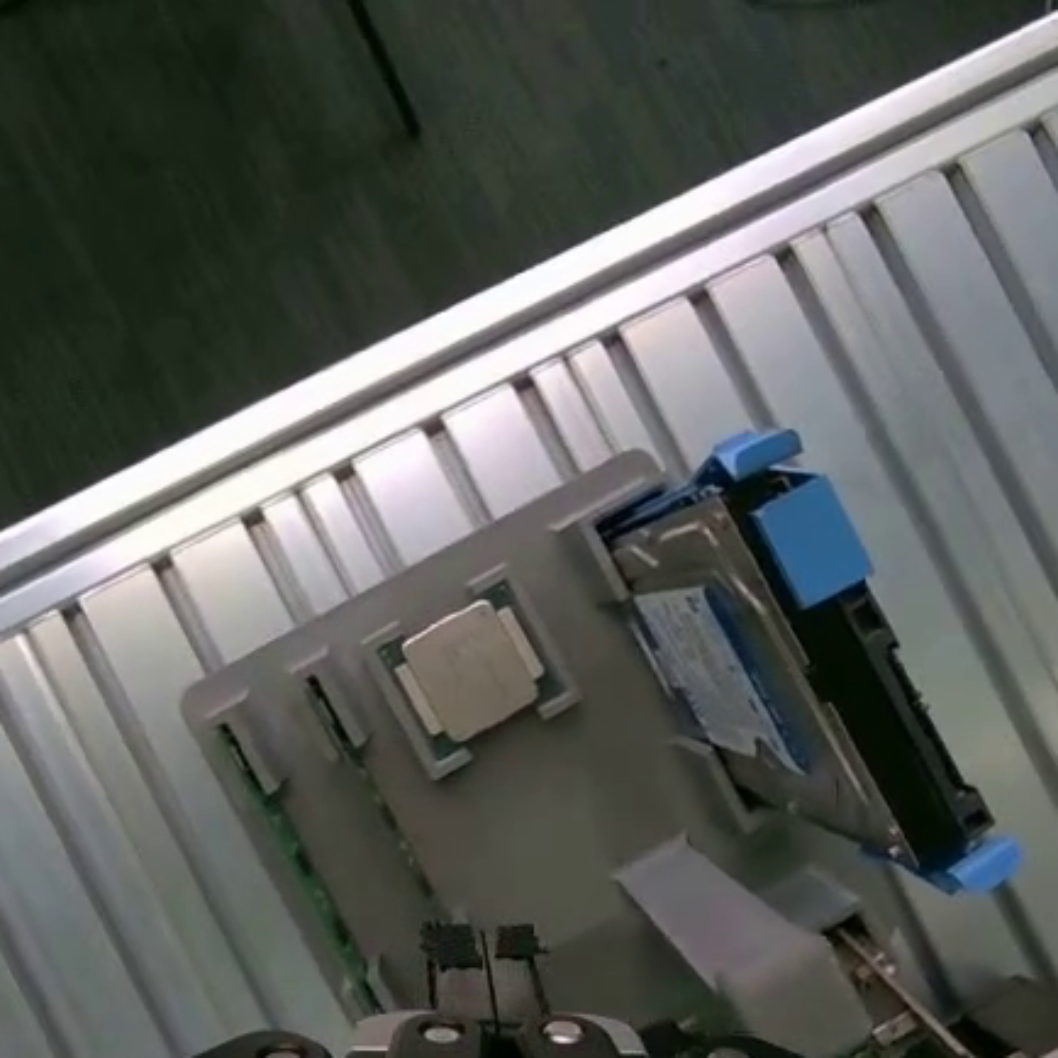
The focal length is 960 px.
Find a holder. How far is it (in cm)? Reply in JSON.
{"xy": [598, 820], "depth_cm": 37.0}
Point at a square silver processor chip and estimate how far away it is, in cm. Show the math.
Pixel: (466, 664)
Opposite edges: (412, 704), (524, 641)
Span in pixels = √((524 - 412)² + (704 - 641)²) = 129 px
Physical span ≈ 4.8 cm
Distance = focal length · physical span / span in pixels = 960 · 4.8 / 129 = 35.7 cm
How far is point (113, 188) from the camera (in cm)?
123.6
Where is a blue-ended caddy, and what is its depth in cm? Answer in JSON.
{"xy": [861, 674], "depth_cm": 22.6}
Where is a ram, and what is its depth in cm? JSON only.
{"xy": [293, 859], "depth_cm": 34.7}
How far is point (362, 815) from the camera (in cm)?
36.6
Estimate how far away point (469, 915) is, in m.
0.366
